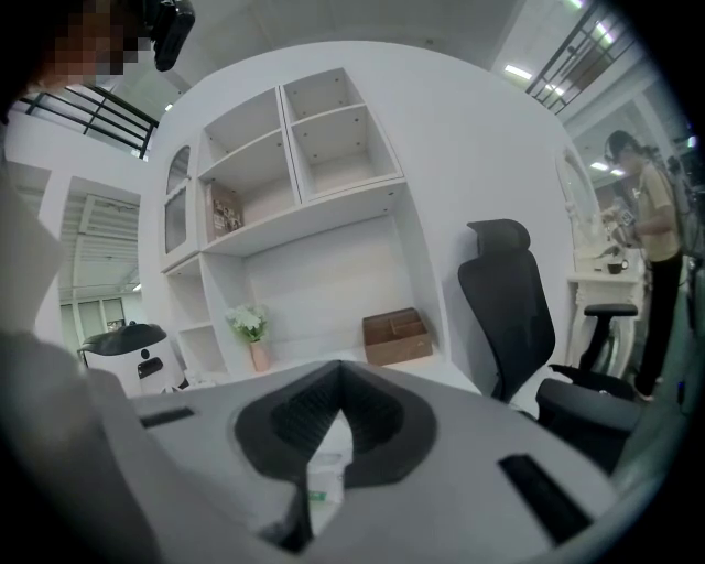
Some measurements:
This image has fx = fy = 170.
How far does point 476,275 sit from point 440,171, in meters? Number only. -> 0.484
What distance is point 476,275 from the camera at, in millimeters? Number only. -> 475
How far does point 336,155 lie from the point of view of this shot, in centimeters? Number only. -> 62.1
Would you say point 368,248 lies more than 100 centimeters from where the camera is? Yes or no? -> no
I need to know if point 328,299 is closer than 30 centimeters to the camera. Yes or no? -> no
